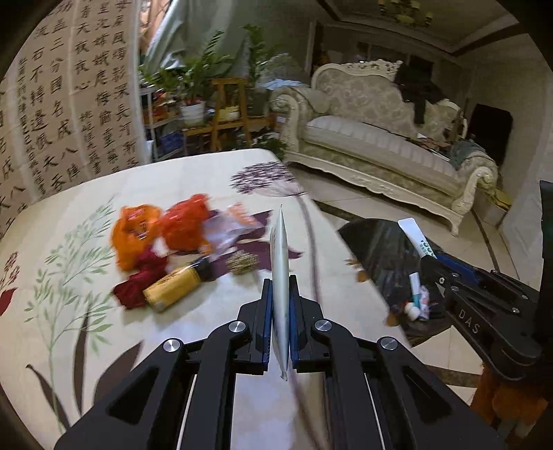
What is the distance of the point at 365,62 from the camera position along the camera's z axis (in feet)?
4.987

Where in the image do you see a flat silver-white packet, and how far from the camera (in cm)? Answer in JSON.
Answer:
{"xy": [281, 262], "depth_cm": 11.3}

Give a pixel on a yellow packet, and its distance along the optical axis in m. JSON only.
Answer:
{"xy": [174, 285], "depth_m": 0.165}

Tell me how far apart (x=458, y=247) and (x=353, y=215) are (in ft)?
3.053

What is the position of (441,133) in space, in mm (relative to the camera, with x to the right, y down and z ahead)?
(1514, -921, 1383)

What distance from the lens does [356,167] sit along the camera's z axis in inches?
57.08

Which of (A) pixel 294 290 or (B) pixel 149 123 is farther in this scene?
(B) pixel 149 123

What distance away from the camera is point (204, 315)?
168mm

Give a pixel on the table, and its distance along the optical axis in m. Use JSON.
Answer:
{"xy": [151, 330], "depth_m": 0.147}

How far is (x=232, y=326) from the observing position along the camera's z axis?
0.253ft

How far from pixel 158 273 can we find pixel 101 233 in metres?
0.154

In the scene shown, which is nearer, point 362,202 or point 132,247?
point 132,247

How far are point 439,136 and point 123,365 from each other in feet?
7.568

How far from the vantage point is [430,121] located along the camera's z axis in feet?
4.545

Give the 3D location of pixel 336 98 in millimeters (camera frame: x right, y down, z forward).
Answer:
(552, -1297, 1707)

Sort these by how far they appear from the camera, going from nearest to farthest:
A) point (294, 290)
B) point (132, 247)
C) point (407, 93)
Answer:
point (294, 290) < point (132, 247) < point (407, 93)

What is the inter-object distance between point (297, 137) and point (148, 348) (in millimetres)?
1636

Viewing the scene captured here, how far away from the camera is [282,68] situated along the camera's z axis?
2685mm

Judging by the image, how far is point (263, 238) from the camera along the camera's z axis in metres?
0.243

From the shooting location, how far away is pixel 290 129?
1.505 m
